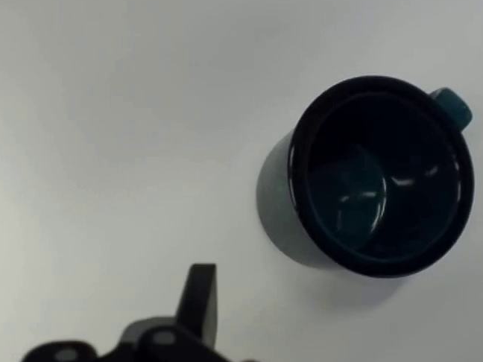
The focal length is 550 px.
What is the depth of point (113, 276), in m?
0.334
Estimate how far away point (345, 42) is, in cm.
38.5
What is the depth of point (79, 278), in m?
0.330
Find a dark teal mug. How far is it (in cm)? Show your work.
Position in the image: (364, 179)
Opposite edges: (267, 156), (472, 194)
Apparent size = sqrt((472 - 267)**2 + (194 - 156)**2) = 208 px
True size ~ 12.8 cm
Distance = focal length * true size / apparent size = 550 * 12.8 / 208 = 33.8 cm
